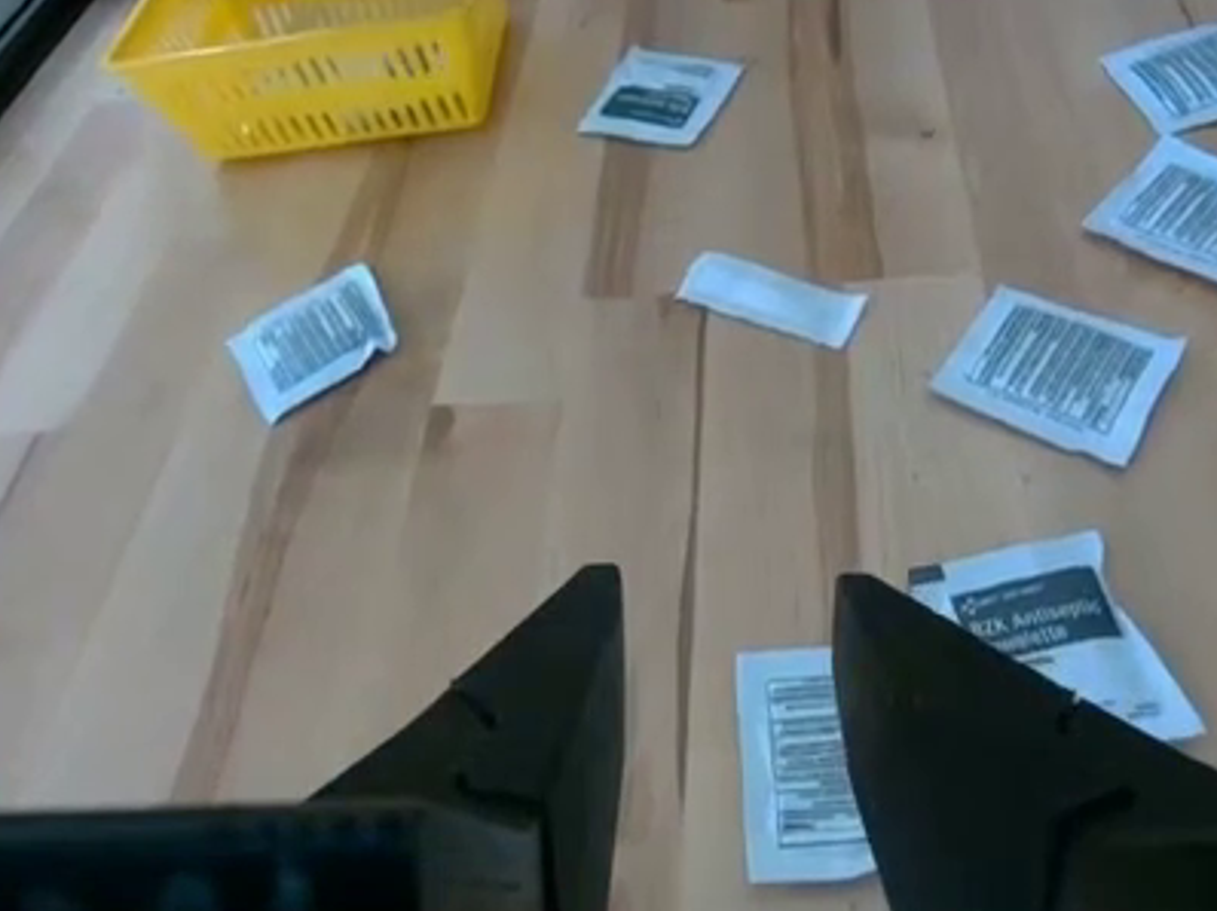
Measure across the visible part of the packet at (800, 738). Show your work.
True size: about 5.4 cm
Opposite edges: (795, 648), (810, 883)
Size in the image = sqrt((810 - 795)^2 + (883 - 648)^2) = 235 px
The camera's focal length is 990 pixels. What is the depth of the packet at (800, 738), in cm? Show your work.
Distance from the camera = focal length * true size / size in the image = 990 * 5.4 / 235 = 22.7 cm
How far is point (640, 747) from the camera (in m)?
0.237
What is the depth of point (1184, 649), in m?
0.229
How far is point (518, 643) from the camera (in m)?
0.085
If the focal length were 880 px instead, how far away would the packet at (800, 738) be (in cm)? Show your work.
Distance from the camera = focal length * true size / size in the image = 880 * 5.4 / 235 = 20.2 cm
